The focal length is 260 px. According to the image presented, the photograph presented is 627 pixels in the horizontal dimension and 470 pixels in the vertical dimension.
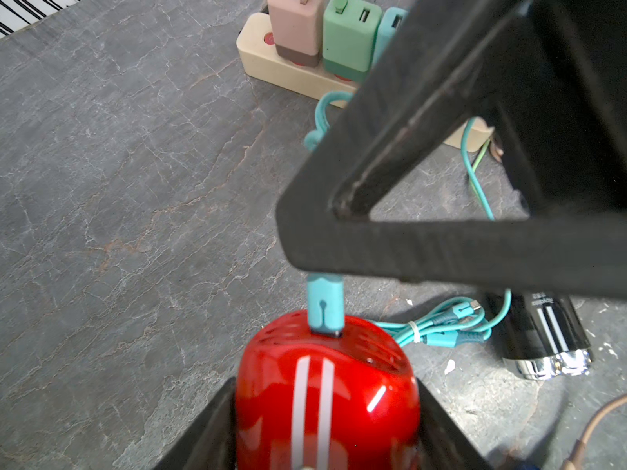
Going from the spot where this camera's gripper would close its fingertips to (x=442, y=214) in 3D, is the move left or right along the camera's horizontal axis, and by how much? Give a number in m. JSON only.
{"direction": "right", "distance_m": 0.112}

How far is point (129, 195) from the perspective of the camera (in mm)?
259

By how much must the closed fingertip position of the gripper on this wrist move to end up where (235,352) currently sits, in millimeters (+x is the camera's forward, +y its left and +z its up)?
(123, 67, -39)

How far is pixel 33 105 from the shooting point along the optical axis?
0.292m

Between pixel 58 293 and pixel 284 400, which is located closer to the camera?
pixel 284 400

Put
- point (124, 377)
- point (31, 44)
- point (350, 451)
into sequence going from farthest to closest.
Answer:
point (31, 44)
point (124, 377)
point (350, 451)

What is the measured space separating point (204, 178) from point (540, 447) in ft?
1.130

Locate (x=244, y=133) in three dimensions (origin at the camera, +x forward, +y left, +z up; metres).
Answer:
(0.266, 0.068, 0.094)

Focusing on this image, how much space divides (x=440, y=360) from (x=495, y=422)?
5.5 cm

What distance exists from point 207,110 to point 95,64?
0.470ft

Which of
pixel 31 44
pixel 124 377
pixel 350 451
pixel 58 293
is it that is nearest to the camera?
pixel 350 451

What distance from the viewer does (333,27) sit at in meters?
0.196

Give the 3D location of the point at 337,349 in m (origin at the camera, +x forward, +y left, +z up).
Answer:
(0.069, -0.006, -0.029)

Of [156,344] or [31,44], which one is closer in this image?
[156,344]

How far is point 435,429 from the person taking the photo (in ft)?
0.223

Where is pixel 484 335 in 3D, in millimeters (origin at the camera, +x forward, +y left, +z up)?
(186, -125, -68)

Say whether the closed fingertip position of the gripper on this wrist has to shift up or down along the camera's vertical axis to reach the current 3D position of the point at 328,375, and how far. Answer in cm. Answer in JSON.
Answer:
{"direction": "up", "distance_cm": 1.8}

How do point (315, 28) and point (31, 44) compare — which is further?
point (31, 44)

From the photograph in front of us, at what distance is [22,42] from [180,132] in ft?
0.744

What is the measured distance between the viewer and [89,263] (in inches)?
9.66

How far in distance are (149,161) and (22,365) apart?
193mm

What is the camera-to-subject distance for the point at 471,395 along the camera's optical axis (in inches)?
7.76

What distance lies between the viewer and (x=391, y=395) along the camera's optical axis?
6.7 cm

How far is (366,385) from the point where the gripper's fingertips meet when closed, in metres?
0.034

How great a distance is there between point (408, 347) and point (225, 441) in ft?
0.550

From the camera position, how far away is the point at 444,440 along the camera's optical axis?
2.51 inches

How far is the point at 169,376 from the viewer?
21.8 centimetres
